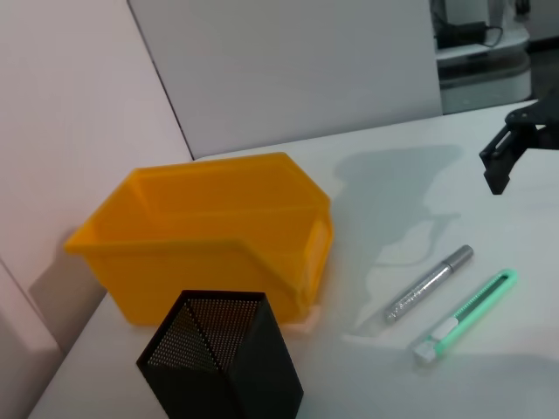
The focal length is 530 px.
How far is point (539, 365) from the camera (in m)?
0.39
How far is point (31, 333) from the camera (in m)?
0.54
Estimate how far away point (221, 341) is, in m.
0.41
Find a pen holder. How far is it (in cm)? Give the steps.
Pixel: (216, 361)
Endpoints: (141, 354), (288, 354)
Size in pixels = 288 - 141 = 147 px
Physical size ≈ 10.6 cm
Distance = focal length × physical size / size in pixels = 530 × 10.6 / 147 = 38.2 cm
